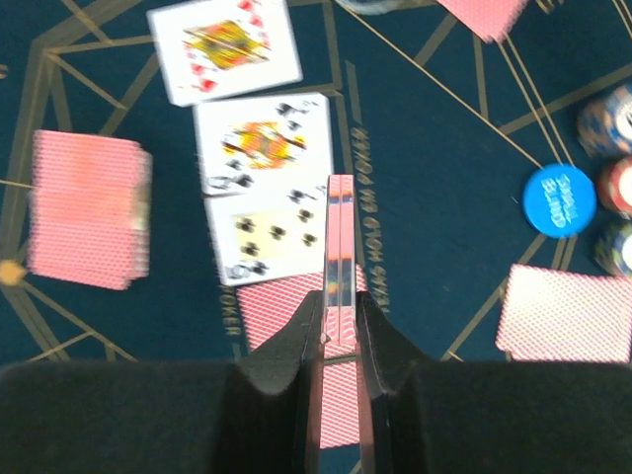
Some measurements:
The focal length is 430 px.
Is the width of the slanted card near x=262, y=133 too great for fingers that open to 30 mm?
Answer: yes
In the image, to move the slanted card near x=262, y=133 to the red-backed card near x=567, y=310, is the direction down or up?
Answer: down
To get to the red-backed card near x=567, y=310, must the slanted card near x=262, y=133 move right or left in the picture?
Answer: right
